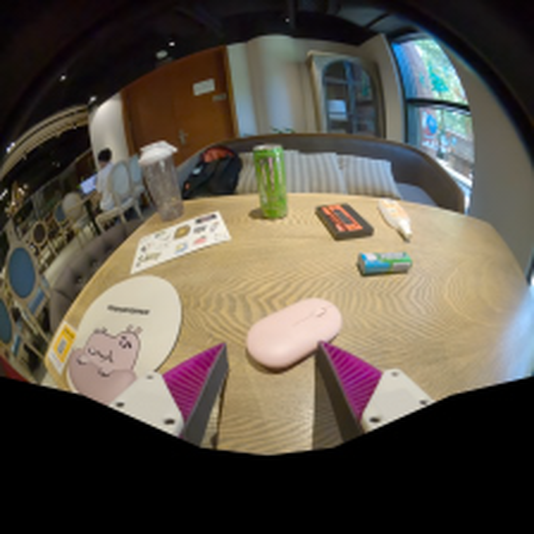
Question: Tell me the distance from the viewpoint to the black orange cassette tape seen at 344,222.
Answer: around 36.1cm

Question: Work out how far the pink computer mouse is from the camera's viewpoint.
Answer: around 19.1cm

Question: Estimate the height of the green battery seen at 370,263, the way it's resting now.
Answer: around 2.1cm

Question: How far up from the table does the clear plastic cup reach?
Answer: around 19.6cm

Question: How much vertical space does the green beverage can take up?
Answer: around 14.2cm

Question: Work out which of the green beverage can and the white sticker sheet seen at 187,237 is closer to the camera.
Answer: the green beverage can

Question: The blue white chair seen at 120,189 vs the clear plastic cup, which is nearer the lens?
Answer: the clear plastic cup

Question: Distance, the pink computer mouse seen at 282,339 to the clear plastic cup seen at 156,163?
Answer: around 47.0cm

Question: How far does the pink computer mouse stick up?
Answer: around 2.3cm

